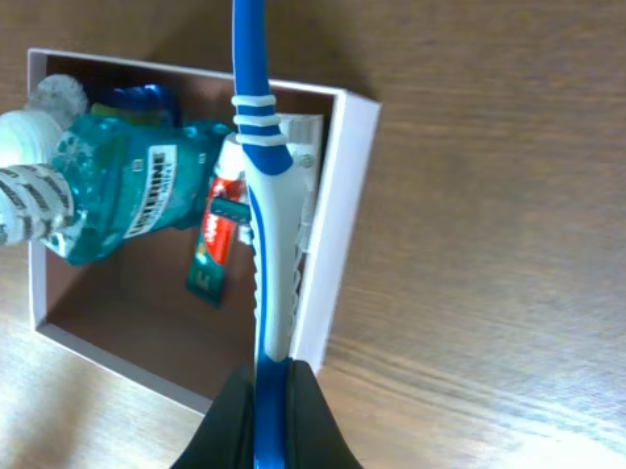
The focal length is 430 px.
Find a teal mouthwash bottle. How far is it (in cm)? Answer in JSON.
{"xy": [119, 187], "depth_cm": 20.3}
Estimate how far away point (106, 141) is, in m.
0.193
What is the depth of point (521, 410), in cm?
26.3
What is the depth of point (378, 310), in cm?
29.0
